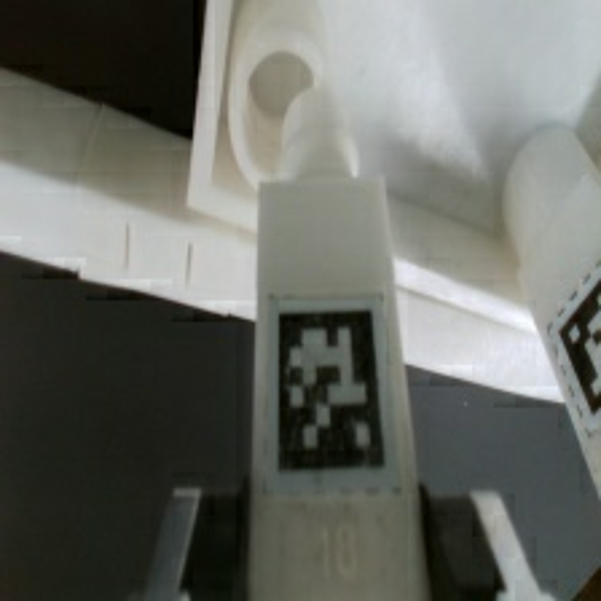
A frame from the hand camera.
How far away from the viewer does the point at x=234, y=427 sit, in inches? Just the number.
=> 9.0
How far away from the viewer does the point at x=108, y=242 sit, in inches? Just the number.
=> 5.6
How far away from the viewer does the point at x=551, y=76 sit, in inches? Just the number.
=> 6.4
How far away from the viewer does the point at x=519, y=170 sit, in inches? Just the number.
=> 6.8
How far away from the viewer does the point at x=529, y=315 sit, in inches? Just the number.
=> 6.8
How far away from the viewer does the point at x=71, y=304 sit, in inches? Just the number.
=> 7.4
